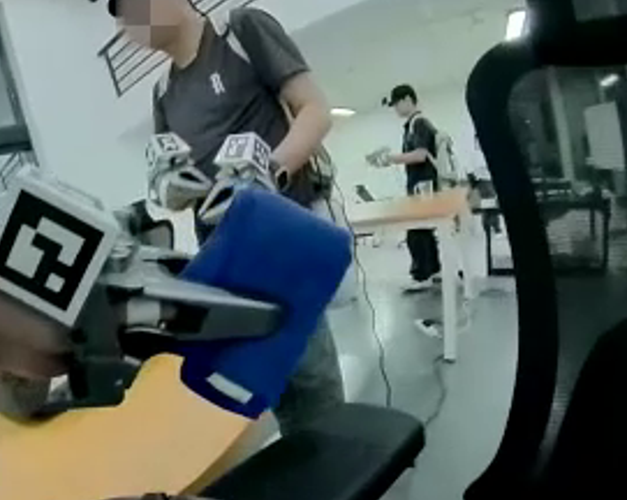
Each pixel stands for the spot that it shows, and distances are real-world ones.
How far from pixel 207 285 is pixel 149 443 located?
0.881 feet

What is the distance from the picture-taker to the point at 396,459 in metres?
0.228

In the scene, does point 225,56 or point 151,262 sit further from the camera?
point 225,56

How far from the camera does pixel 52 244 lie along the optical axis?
5.43 inches

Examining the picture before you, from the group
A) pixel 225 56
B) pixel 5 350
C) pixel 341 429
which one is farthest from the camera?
pixel 225 56

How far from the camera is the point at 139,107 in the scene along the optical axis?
165.14 inches

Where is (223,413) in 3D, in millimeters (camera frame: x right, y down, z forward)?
(-104, 206, 403)

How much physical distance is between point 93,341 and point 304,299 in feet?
0.463

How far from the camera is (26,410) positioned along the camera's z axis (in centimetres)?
36.5

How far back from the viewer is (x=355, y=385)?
1.795 meters

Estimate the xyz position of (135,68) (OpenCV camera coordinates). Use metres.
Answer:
(-2.113, -2.512, 4.072)

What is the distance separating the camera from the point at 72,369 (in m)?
0.177

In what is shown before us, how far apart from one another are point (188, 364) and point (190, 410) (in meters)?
0.232

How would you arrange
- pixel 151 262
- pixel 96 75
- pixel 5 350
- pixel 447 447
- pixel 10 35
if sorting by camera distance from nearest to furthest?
pixel 5 350 < pixel 151 262 < pixel 447 447 < pixel 10 35 < pixel 96 75

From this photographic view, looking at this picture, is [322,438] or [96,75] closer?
[322,438]

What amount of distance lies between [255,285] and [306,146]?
2.147 feet

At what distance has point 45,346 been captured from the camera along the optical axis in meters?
0.151

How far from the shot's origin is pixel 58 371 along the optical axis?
6.64 inches

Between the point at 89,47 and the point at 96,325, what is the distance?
557.6 cm

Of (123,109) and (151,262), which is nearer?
(151,262)

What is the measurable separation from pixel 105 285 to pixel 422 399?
1740mm

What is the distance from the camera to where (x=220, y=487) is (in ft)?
0.670

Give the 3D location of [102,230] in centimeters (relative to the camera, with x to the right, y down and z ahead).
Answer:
(-9.9, -1.3, 14.8)
